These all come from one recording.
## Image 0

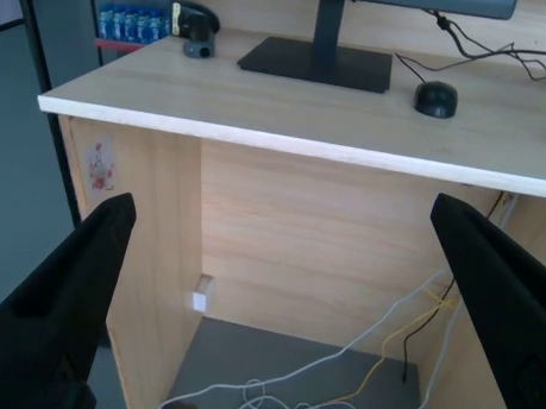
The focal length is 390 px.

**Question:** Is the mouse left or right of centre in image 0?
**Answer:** right

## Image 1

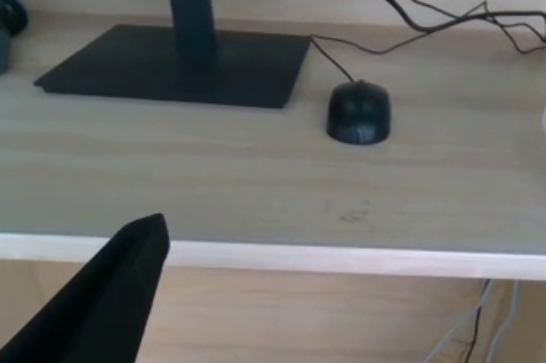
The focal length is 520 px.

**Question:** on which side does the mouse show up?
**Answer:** right

